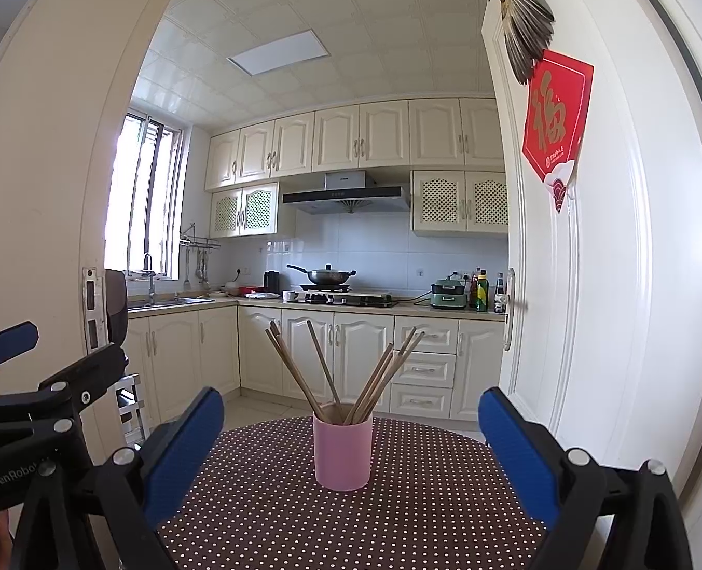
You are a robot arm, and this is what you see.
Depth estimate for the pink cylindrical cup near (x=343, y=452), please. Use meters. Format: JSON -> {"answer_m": 0.34}
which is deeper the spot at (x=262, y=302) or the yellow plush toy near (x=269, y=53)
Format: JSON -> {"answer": null}
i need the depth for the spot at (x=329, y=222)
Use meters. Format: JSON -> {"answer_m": 2.16}
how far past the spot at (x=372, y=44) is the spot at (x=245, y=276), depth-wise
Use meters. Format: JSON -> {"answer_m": 1.08}
